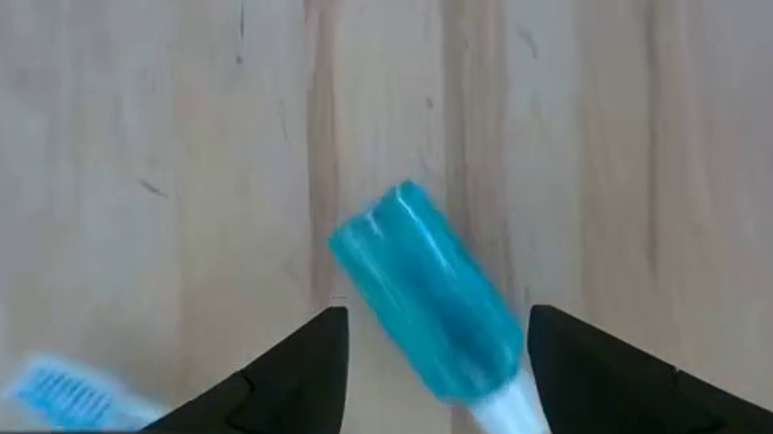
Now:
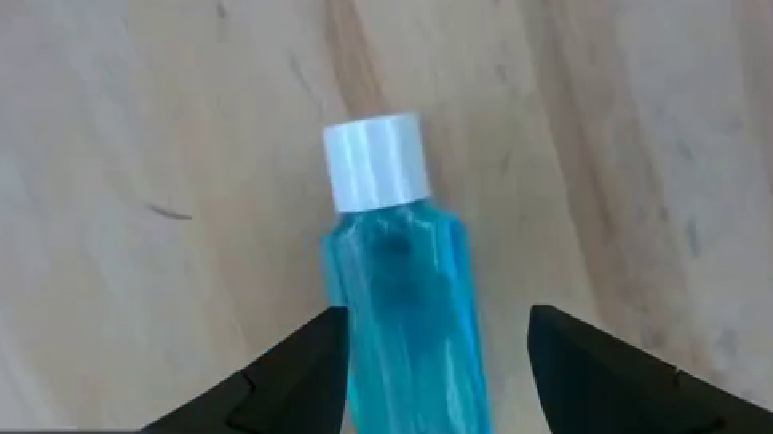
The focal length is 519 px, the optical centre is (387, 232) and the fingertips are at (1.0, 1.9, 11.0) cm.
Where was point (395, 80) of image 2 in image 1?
[346, 142]
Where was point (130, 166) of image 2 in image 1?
[135, 148]
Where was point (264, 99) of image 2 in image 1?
[251, 128]
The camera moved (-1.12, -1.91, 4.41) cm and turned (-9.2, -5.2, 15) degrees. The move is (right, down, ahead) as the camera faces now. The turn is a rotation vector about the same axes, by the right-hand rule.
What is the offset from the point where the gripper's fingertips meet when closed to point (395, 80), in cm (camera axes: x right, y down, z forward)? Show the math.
Same point in image 1: (346, 142)
Lens distortion: small
Corrected for the turn = (346, 142) rotated by (9.2, 5.2, -15) degrees = (358, 63)
Disparity in x = 358 - 395 = -37 px
Pixels from centre = 358 - 387 = -29 px
Depth = (focal length · move right - pixels from centre · move ahead) / disparity = (519 · (-1.12) - (-29) · 4.41) / (-37) = (-581.28 - (-127.89)) / (-37) = -453.39 / (-37) = 12.3 cm
Right of the camera = (x - centre x) · depth / focal length = (395 - 387) · 12.3 / 519 = 0.2 cm
Down from the camera = (y - centre y) · depth / focal length = (80 - 232) · 12.3 / 519 = -3.6 cm
From the fingertips = (right, down, depth) - fingertips = (0.2, -3.6, 12.3) - (1.0, 1.9, 11.0) = (-0.8, -5.5, 1.3) cm
If I closed now, would that point be between the fingertips? no
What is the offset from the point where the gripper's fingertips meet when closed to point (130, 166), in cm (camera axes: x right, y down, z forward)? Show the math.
Same point in image 1: (135, 148)
Lens distortion: small
Corrected for the turn = (135, 148) rotated by (9.2, 5.2, -15) degrees = (161, 128)
Disparity in y = 128 - 166 = -38 px
Pixels from centre = 128 - 232 = -104 px
Depth = (focal length · move down - pixels from centre · move ahead) / disparity = (519 · (-1.91) - (-104) · 4.41) / (-38) = (-991.29 - (-458.64)) / (-38) = -532.65 / (-38) = 14.0 cm
Right of the camera = (x - centre x) · depth / focal length = (130 - 387) · 14.0 / 519 = -6.9 cm
Down from the camera = (y - centre y) · depth / focal length = (166 - 232) · 14.0 / 519 = -1.8 cm
From the fingertips = (right, down, depth) - fingertips = (-6.9, -1.8, 14.0) - (1.0, 1.9, 11.0) = (-7.9, -3.7, 3.0) cm
If I closed now, would that point be between the fingertips? no
